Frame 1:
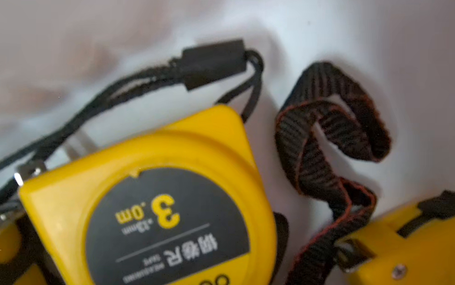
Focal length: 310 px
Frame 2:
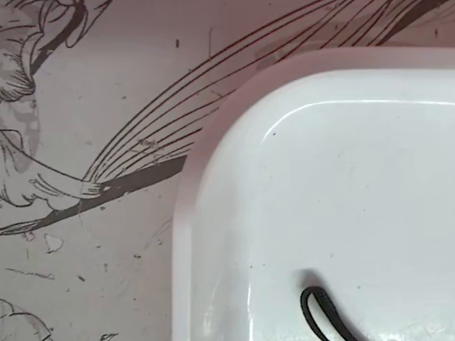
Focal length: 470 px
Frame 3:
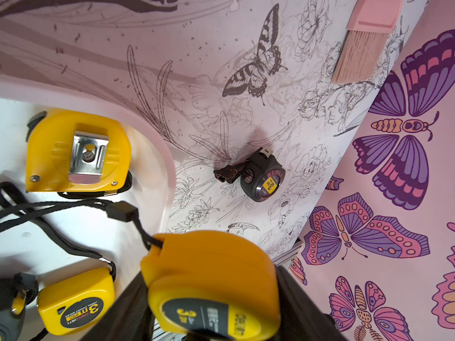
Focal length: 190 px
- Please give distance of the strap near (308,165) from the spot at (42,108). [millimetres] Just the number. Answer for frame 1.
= 84
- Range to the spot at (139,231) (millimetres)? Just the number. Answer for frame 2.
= 213
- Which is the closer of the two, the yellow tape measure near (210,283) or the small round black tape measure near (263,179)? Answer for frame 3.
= yellow tape measure
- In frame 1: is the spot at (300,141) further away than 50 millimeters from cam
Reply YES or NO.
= YES
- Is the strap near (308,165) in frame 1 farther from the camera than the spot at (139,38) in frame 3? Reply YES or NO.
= NO
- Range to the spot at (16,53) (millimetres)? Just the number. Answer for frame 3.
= 98
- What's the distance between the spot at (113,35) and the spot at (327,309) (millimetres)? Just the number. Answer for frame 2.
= 138
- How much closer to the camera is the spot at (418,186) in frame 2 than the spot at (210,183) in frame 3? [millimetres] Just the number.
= 47
